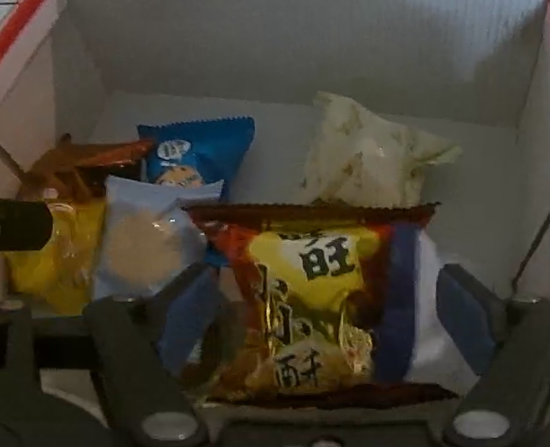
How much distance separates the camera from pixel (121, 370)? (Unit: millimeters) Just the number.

73

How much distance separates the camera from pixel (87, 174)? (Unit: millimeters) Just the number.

259

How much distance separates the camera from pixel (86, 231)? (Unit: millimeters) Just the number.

244

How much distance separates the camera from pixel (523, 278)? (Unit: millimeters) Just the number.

214

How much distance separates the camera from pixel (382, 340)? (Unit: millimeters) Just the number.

193

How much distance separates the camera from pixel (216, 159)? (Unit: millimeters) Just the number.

271

